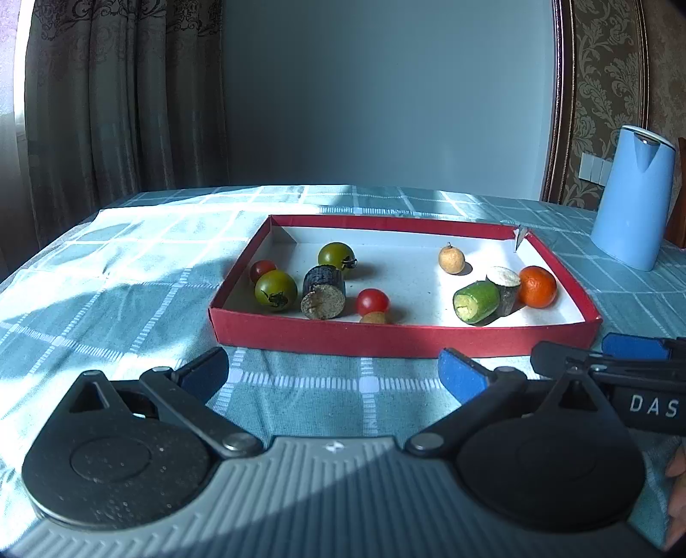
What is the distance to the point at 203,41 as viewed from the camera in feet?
3.070

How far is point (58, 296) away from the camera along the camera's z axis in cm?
25.7

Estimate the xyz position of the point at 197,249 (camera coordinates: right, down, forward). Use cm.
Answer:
(-16.2, -2.7, 35.6)

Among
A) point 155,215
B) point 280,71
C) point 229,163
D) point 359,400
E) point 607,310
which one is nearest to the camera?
point 359,400

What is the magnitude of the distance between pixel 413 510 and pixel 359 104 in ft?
3.786

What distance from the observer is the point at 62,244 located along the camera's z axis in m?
0.377

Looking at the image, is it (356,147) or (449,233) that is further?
(356,147)

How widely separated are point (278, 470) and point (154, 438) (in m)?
0.029

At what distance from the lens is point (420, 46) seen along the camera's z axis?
850 millimetres

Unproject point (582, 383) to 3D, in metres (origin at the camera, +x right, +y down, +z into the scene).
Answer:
(0.073, 0.033, 0.069)

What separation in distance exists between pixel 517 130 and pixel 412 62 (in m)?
0.422

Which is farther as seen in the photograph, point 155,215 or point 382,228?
point 155,215

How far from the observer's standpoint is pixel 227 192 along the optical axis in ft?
1.892

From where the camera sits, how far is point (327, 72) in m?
0.982

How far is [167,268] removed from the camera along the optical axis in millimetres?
316

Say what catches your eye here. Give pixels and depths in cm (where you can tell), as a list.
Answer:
- orange [537, 286]: 25.2 cm
- small brown fruit [373, 318]: 21.7 cm
- shallow red box [403, 337]: 20.1 cm
- tan round fruit [451, 259]: 30.6 cm
- tall blue jug [630, 198]

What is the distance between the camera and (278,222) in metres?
0.366

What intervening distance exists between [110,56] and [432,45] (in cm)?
98.4
